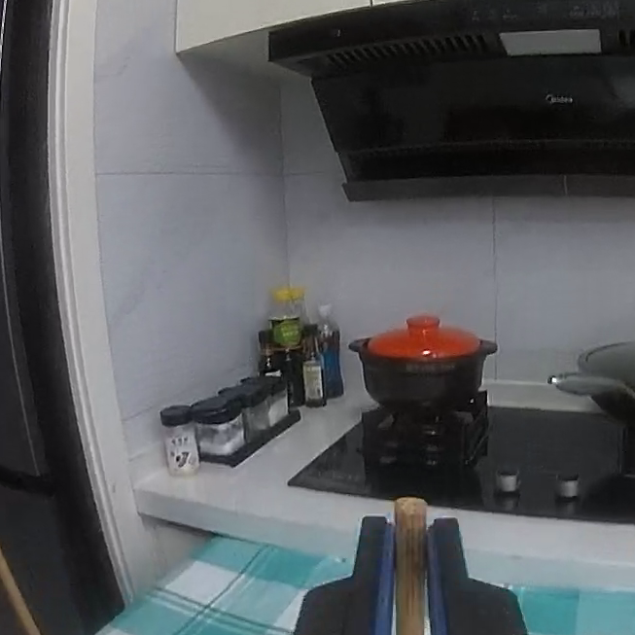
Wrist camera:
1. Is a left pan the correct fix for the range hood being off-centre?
No
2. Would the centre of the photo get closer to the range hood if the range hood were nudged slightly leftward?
Yes
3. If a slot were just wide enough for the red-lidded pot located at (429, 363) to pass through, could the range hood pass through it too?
No
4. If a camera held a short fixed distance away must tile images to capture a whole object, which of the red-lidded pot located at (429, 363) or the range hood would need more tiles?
The range hood
